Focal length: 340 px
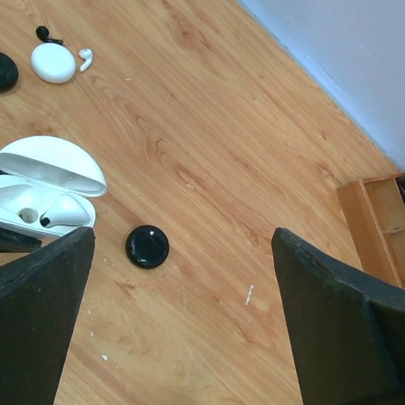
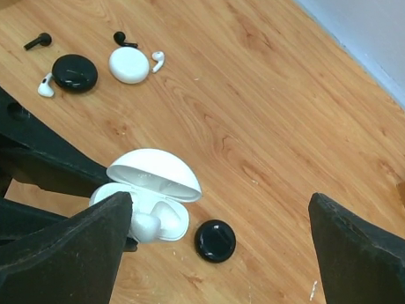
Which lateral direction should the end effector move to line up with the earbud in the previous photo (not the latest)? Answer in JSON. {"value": "left"}
